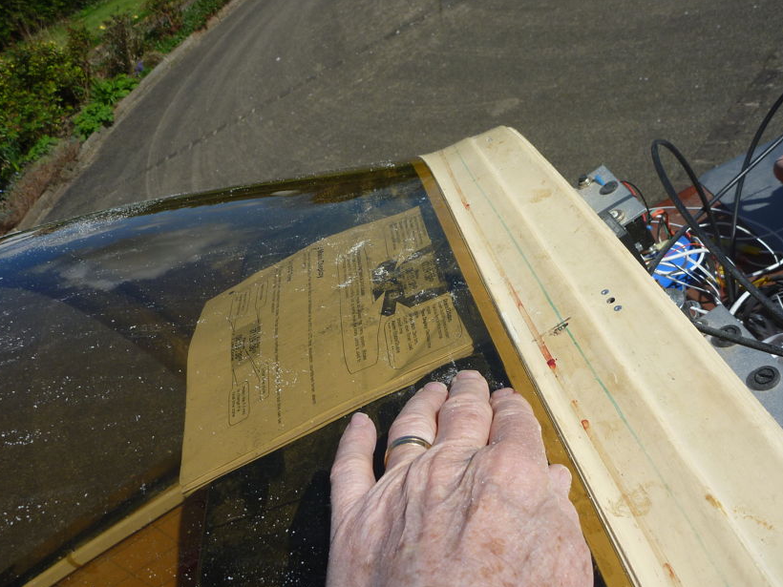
the depth at the paper instruction sheet @ (315, 343)?
=> Looking through the camera, the paper instruction sheet @ (315, 343) is about 38.3 centimetres away.
Tell me the distance from the camera to the spot at (613, 359).
=> The camera sees the spot at (613, 359) at a depth of 34.5 centimetres.
Which one is more distant from the lens: the spot at (331, 332) or the spot at (745, 470)?
=> Given the spot at (331, 332) and the spot at (745, 470), the farther one from the lens is the spot at (331, 332).
The spot at (743, 443) is how far from the camera?
=> From the viewpoint of this photo, the spot at (743, 443) is 30.5 centimetres away.
Please determine how far apart the spot at (743, 443) and the paper instruction sheet @ (315, 343) are.
=> The Euclidean distance from the spot at (743, 443) to the paper instruction sheet @ (315, 343) measures 22.5 centimetres.
